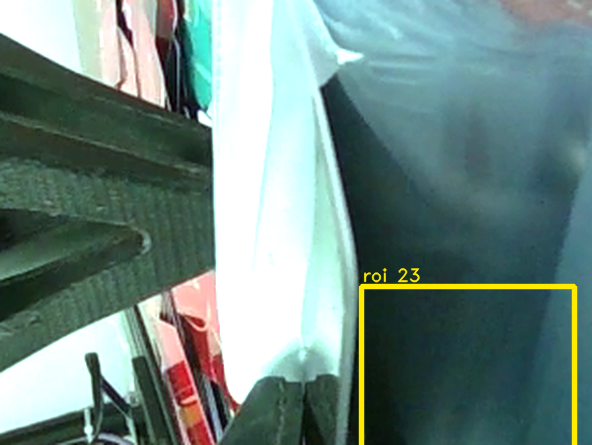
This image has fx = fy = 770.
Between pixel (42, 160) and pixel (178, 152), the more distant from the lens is pixel (178, 152).
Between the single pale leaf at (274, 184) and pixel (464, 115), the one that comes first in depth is pixel (464, 115).
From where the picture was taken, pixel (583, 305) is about 0.072 m away.
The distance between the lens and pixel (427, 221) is 0.091 m.
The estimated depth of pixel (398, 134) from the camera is 0.090 m.
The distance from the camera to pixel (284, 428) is 0.080 m.
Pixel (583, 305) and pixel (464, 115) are 0.023 m apart.
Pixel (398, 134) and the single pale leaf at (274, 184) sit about 0.025 m from each other.
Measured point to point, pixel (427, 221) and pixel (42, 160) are 0.058 m apart.
